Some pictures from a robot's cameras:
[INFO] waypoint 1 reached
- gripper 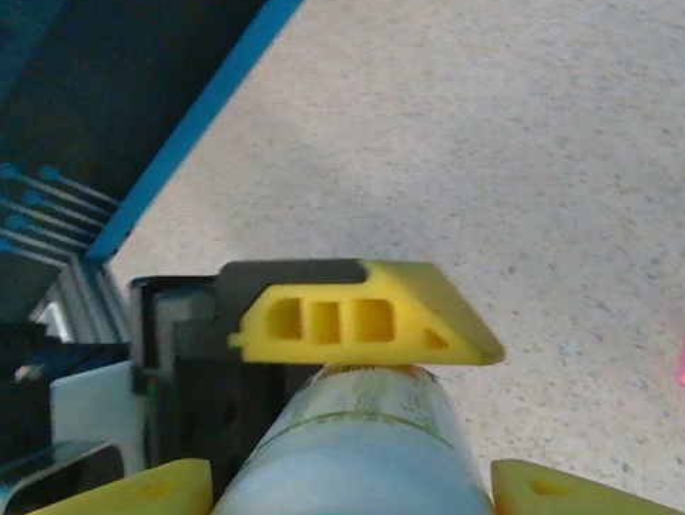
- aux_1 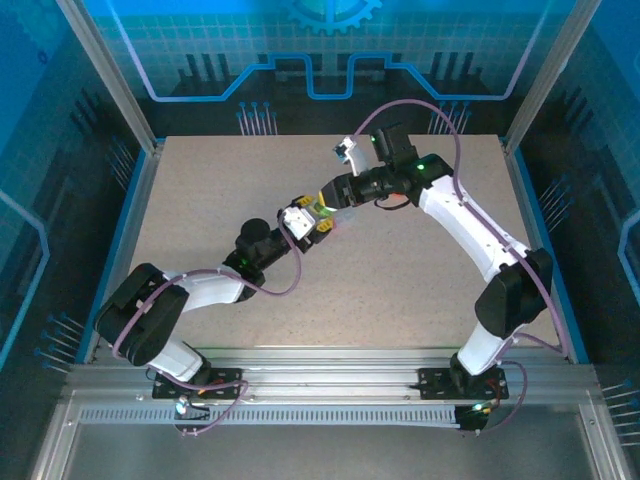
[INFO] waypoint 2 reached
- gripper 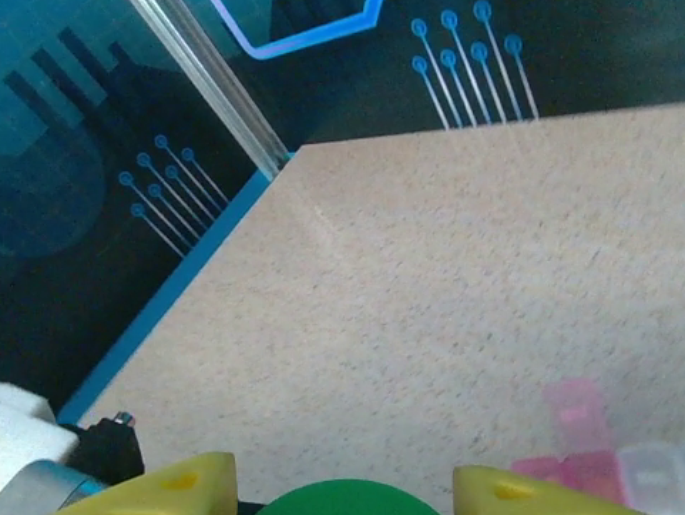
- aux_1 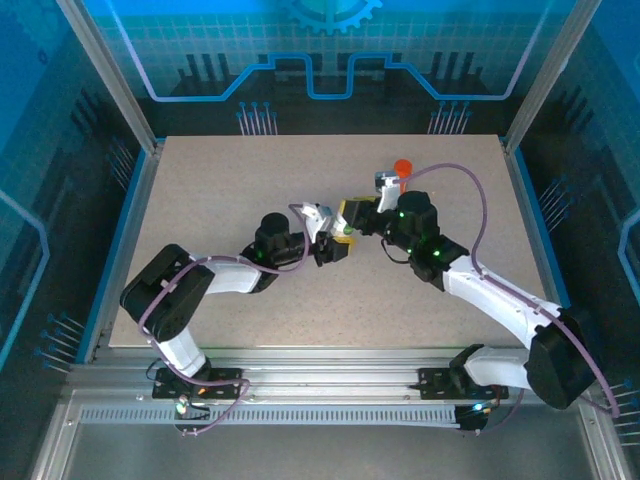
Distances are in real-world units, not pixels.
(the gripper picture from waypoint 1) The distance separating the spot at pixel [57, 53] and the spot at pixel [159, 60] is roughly 11 cm.
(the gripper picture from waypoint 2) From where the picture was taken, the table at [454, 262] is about 50 cm away.
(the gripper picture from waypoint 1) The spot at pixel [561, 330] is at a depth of 34 cm.
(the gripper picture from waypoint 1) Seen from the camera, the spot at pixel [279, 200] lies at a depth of 53 cm.
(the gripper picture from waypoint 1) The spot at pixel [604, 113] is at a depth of 37 cm.
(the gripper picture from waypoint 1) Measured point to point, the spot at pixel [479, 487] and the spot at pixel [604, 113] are 35 cm apart.
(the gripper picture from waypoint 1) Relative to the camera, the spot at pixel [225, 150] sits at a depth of 60 cm.
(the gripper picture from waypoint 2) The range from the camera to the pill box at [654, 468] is 28 cm.
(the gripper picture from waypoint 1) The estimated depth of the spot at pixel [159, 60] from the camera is 64 cm.
